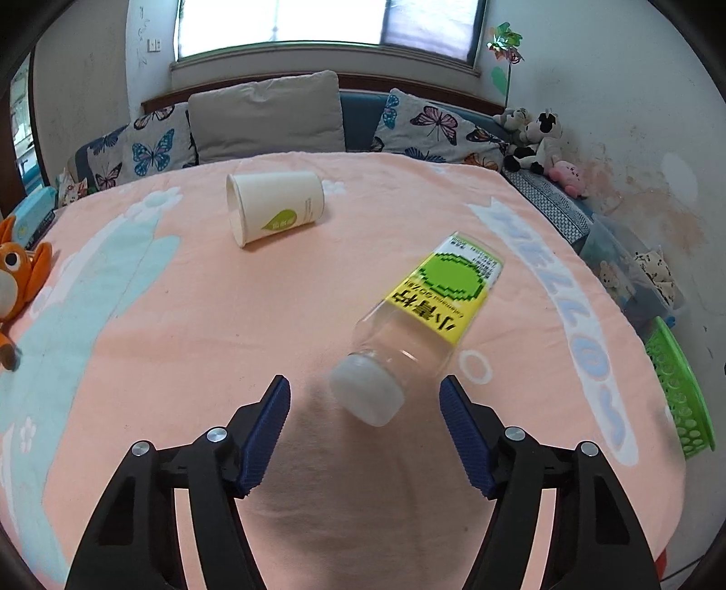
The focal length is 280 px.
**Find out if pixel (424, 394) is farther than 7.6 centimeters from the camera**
yes

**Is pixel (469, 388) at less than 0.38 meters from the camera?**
yes

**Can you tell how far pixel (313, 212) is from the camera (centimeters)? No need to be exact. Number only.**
25

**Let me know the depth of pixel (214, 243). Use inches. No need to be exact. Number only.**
10

